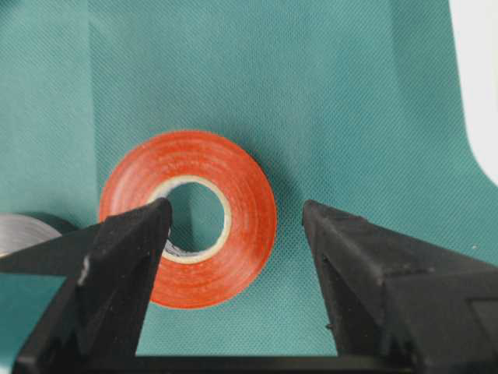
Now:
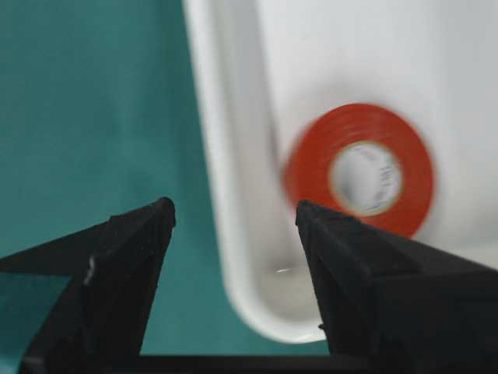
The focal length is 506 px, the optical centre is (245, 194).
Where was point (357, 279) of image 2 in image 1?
on the gripper
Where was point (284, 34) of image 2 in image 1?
out of view
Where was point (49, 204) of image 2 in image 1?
[253, 71]
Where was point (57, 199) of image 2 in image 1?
[260, 66]
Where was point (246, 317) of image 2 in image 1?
[494, 174]
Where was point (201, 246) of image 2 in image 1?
[419, 115]
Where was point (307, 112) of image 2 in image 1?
out of view
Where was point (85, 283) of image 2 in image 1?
on the gripper
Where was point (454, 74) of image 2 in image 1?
out of view
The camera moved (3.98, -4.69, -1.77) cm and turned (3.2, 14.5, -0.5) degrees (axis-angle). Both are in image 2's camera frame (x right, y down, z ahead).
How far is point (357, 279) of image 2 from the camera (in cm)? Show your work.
Same point in image 1: it moves with the camera, so can't triangulate
Estimated depth: about 9.8 cm
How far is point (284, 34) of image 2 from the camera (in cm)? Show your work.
Same point in image 1: out of view, so can't triangulate
Estimated depth: about 26.1 cm
